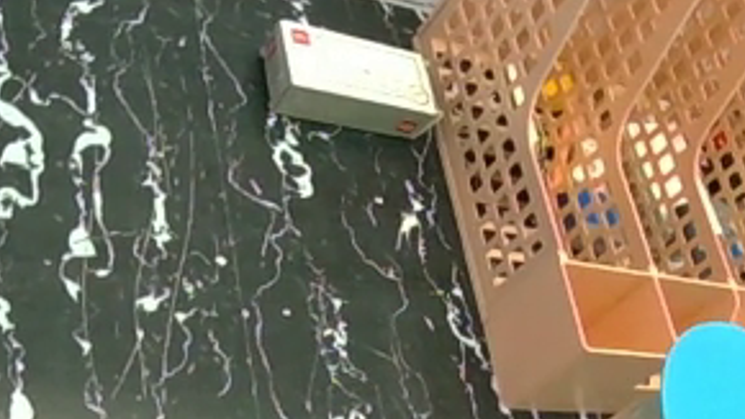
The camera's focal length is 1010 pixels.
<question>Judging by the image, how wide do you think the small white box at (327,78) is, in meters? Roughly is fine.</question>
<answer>0.06 m</answer>
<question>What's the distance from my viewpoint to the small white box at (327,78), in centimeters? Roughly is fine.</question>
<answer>66 cm</answer>
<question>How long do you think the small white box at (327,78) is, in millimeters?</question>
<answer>118 mm</answer>
